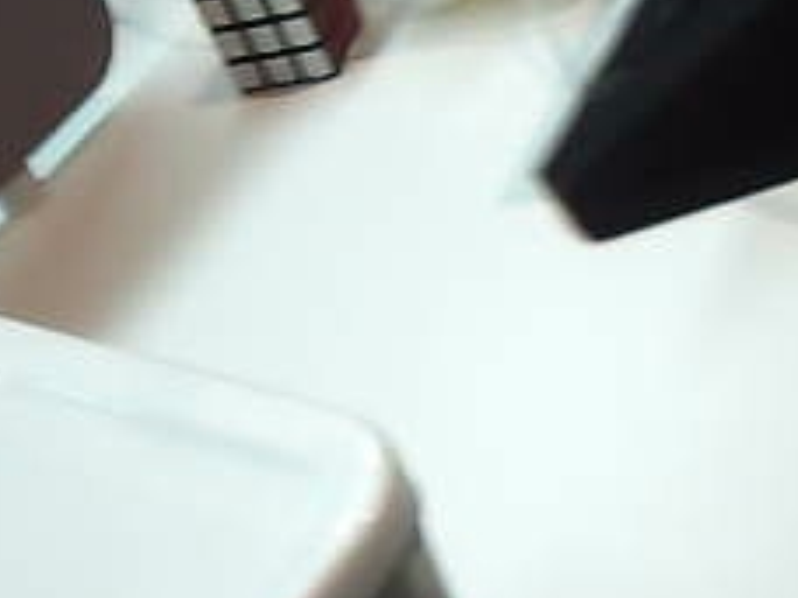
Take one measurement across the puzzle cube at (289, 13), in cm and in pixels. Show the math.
Actual span ≈ 7.6 cm
Endpoints: (201, 13), (358, 13)
Span in the image = 358 - 201 = 157 px
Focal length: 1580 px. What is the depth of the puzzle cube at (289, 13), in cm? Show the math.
Depth = focal length × actual span / span in the image = 1580 × 7.6 / 157 = 76.5 cm
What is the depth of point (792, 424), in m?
0.527
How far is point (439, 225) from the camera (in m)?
0.667
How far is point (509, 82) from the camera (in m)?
0.734
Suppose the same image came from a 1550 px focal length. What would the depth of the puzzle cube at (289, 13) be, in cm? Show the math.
Depth = focal length × actual span / span in the image = 1550 × 7.6 / 157 = 75.0 cm
